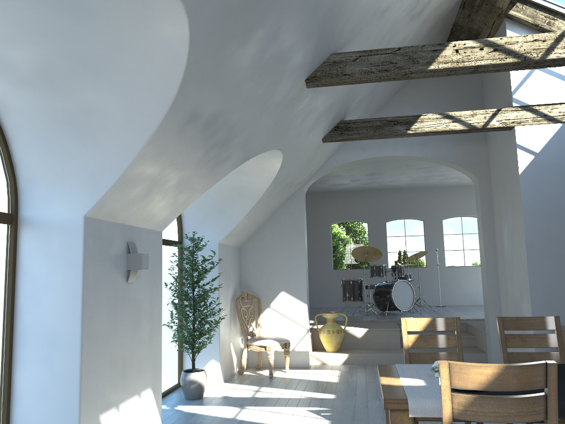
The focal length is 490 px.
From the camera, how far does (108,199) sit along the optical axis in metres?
3.38

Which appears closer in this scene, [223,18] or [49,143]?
[223,18]

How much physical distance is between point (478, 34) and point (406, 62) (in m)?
3.21

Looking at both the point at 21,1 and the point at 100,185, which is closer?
the point at 21,1

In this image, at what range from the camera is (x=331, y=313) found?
760 centimetres

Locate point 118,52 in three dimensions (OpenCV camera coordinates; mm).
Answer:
(-934, -912, 2792)

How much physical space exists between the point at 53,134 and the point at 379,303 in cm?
805

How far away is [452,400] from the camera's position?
6.77 feet

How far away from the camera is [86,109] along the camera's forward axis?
10.3 feet

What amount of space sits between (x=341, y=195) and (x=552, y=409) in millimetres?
10718

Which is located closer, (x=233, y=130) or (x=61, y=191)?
(x=61, y=191)

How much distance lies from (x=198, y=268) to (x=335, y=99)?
2.49 m

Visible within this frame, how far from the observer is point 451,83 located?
740 centimetres

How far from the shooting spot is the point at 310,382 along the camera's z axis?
20.6ft

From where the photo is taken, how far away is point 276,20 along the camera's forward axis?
3.22 m

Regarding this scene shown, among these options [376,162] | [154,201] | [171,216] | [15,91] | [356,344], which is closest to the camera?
[15,91]

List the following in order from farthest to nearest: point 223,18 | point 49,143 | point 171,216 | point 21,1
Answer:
point 171,216, point 49,143, point 223,18, point 21,1

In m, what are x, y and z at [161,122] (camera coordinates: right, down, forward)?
(-0.78, -0.57, 3.13)

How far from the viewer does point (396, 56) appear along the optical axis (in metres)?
4.27

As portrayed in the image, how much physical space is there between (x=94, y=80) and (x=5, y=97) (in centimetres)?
65

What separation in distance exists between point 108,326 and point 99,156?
48.8 inches

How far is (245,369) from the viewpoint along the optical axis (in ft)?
22.6

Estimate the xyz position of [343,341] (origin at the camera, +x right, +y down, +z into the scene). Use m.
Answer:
(0.98, 2.09, 7.89)
